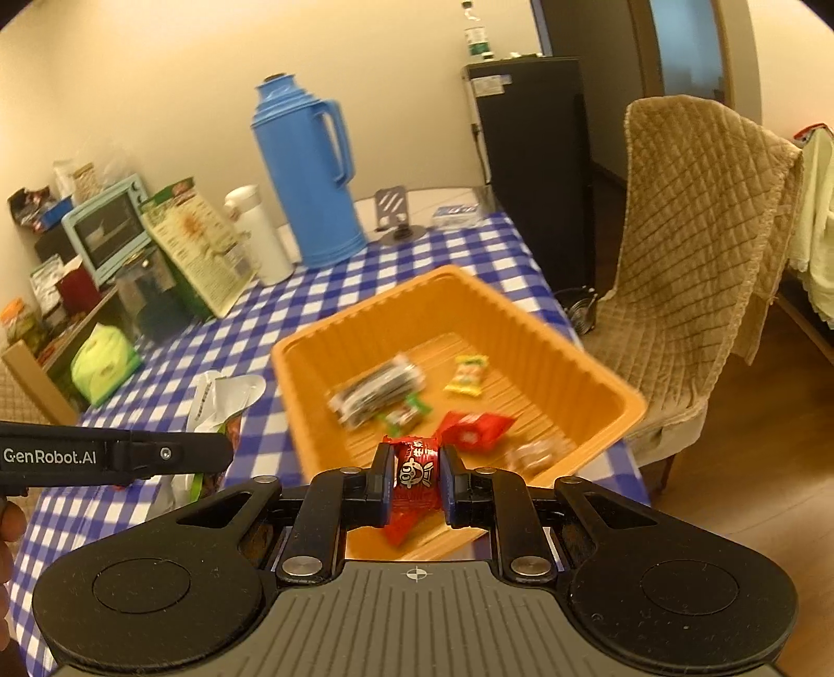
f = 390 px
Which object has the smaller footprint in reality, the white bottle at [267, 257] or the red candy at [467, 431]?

red candy

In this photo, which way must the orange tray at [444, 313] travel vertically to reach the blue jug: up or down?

up

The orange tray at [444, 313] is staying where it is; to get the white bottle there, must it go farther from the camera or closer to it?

closer

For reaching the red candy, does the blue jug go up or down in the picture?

down

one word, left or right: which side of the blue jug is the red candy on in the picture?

right

